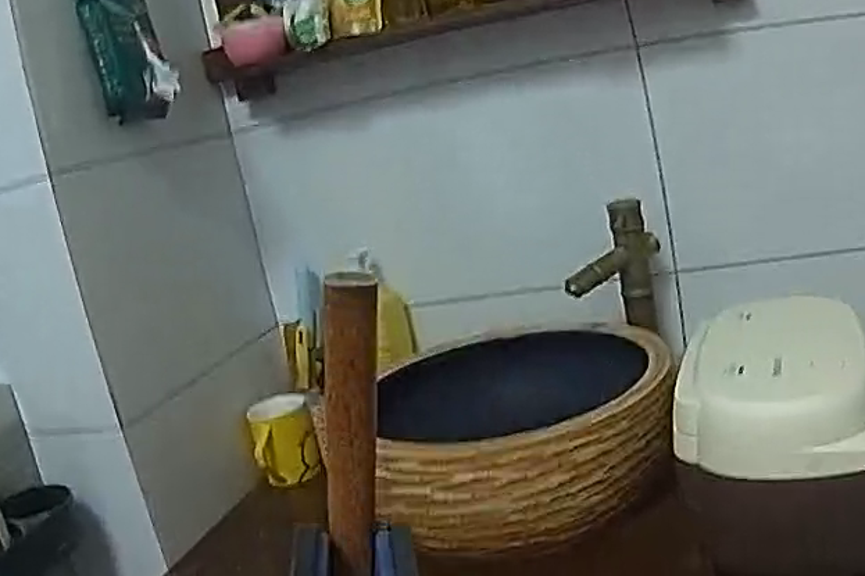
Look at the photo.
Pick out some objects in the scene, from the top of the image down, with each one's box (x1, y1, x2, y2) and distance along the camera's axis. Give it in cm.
- bronze faucet: [564, 198, 660, 332], 100.6 cm
- woven basin: [376, 326, 672, 554], 76.7 cm
- yellow mug: [246, 393, 322, 487], 116.4 cm

